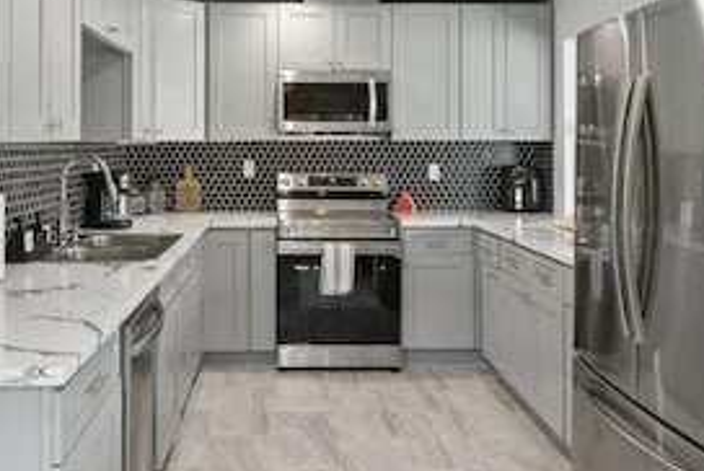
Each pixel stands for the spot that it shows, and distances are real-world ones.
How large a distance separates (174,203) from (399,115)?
167cm

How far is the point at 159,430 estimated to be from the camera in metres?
2.94

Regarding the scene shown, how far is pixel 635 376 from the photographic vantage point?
7.00 ft

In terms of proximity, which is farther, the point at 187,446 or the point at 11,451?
the point at 187,446

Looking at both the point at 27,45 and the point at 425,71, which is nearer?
the point at 27,45

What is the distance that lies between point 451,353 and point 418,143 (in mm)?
1437

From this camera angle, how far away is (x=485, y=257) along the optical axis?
15.1 ft

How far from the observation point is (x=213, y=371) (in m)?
4.63

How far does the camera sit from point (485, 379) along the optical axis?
4638mm

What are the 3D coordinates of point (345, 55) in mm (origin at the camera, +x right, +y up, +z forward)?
(-54, 1212, 4838)

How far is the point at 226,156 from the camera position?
514cm

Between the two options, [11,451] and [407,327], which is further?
[407,327]

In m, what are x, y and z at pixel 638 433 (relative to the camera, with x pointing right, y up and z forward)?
(0.75, -0.51, 2.15)

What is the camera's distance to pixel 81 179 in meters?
4.07

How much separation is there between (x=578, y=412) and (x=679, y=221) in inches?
35.5

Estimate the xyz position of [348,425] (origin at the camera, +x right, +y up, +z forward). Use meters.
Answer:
(-0.04, -0.91, 3.82)

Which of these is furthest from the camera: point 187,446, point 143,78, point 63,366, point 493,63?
point 493,63

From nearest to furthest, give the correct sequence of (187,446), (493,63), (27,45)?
(27,45) → (187,446) → (493,63)

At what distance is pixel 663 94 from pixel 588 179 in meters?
0.50

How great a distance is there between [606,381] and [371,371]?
251cm

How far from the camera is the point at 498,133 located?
5019mm

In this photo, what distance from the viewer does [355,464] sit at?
337 cm

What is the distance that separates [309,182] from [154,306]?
258 centimetres
